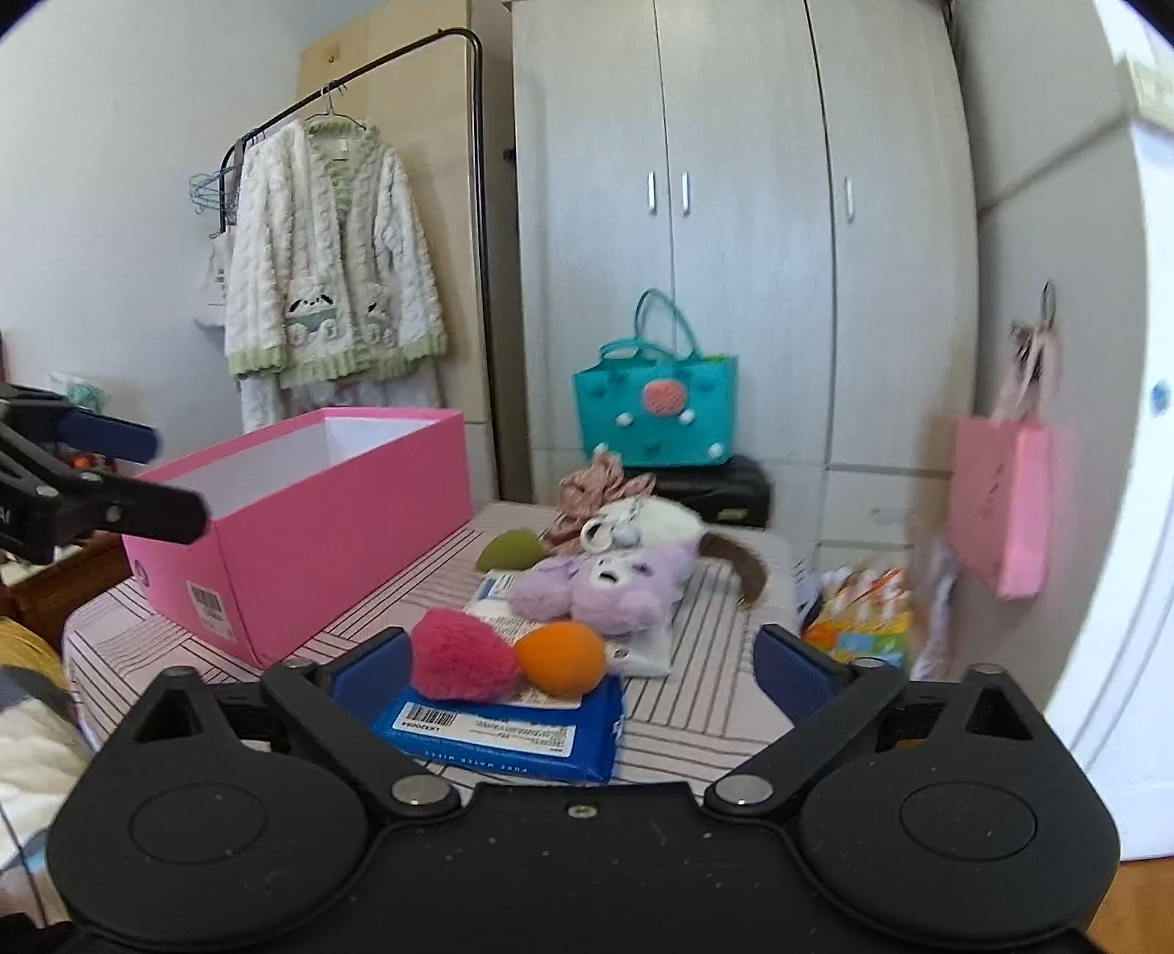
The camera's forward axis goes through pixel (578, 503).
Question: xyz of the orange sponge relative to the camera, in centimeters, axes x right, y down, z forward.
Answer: [-1.0, 7.5, 27.3]

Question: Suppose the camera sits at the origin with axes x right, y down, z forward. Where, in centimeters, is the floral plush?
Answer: [2.1, 4.5, 30.7]

